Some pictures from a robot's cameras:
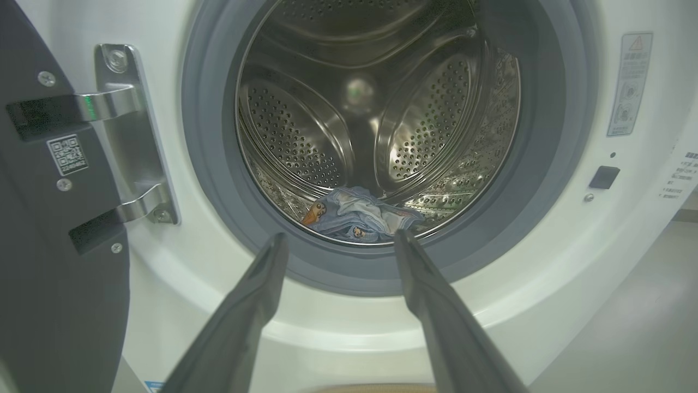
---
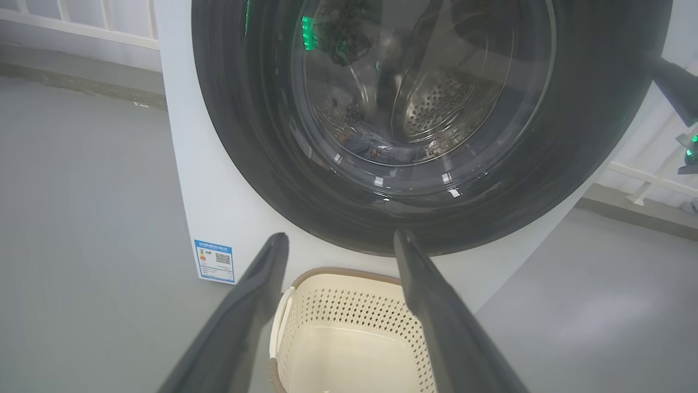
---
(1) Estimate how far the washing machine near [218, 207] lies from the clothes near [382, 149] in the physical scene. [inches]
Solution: ~11.0 inches
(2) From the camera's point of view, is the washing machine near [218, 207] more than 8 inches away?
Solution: yes
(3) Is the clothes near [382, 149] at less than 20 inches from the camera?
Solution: yes
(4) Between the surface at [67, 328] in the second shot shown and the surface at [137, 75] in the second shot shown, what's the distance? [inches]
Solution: ~46.7 inches
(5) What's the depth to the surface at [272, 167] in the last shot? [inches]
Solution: ~13.9 inches
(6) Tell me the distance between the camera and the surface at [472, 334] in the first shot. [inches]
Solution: ~2.4 inches
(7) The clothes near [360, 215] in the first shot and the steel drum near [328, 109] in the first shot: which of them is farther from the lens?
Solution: the steel drum
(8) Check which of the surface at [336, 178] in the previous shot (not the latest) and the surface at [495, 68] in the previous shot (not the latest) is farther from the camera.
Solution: the surface at [336, 178] in the previous shot (not the latest)
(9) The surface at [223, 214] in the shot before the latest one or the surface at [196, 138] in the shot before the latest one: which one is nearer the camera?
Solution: the surface at [196, 138] in the shot before the latest one
